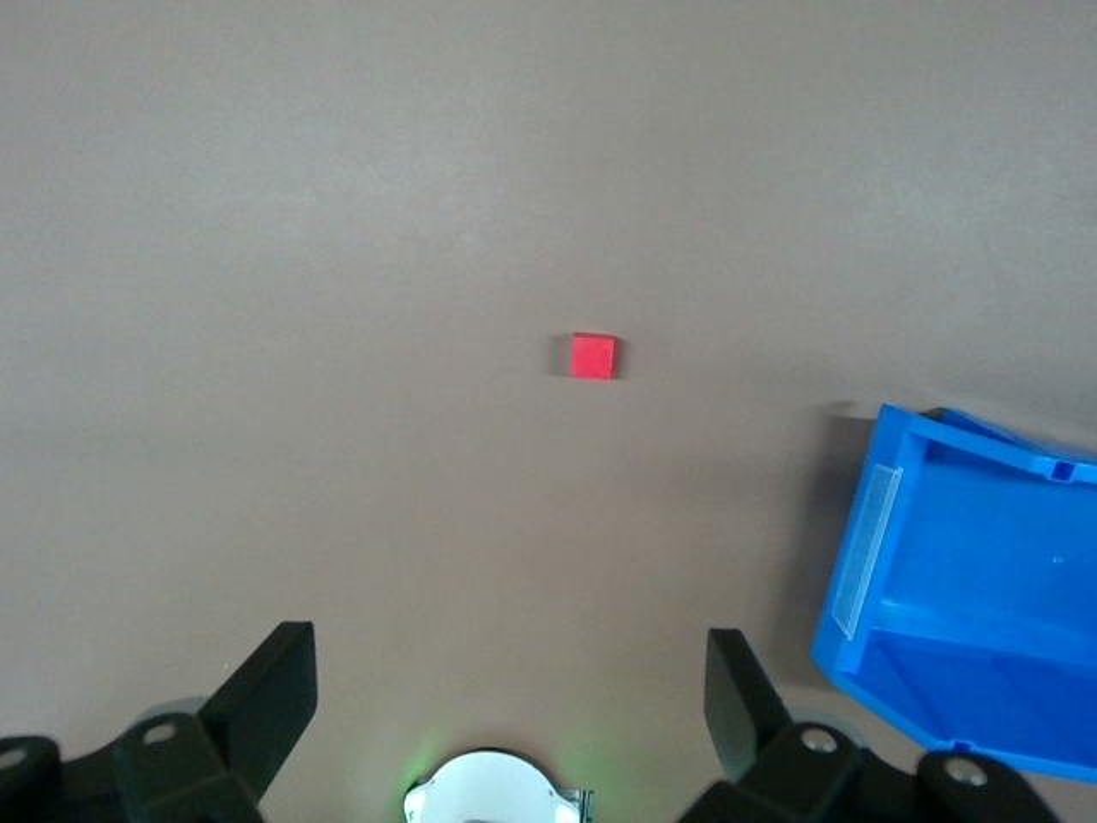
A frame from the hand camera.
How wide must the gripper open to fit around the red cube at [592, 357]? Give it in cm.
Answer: Looks like 3.6 cm.
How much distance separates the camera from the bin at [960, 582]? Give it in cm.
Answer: It's 61.7 cm away.
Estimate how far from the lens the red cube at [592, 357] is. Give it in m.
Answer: That's 0.564 m.
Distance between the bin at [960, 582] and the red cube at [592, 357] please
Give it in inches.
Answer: Straight line: 16.1 in.
